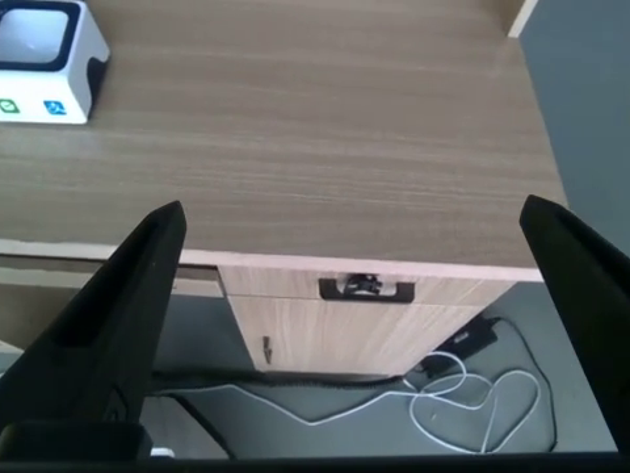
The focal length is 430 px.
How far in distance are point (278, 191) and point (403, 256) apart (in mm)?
137

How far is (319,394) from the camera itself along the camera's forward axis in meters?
1.053

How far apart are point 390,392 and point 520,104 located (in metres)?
0.784

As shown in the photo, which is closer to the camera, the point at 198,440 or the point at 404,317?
the point at 404,317

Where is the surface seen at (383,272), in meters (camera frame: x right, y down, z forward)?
(0.069, 0.036, 0.427)

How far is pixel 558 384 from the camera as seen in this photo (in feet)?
3.566

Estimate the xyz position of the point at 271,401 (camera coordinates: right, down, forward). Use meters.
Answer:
(-0.105, 0.397, 1.032)

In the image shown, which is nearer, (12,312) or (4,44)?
(4,44)

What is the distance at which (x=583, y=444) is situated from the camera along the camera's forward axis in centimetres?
104.2

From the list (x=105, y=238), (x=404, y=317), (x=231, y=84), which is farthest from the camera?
(x=404, y=317)

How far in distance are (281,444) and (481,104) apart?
85.3 cm

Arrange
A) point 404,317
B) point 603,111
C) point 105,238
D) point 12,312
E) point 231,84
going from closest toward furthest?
1. point 105,238
2. point 231,84
3. point 404,317
4. point 12,312
5. point 603,111

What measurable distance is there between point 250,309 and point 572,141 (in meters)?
1.337

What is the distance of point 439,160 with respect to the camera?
1.511 feet

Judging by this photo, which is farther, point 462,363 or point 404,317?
point 462,363

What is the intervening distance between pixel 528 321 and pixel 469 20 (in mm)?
869

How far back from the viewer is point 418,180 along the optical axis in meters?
0.446

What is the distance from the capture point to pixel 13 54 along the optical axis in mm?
411

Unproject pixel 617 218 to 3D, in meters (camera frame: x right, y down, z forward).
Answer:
(0.919, -0.054, 1.282)

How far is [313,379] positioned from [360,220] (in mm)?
749

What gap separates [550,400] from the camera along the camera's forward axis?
3.547ft

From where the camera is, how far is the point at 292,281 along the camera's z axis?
0.493m

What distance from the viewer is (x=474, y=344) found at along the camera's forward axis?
43.41 inches
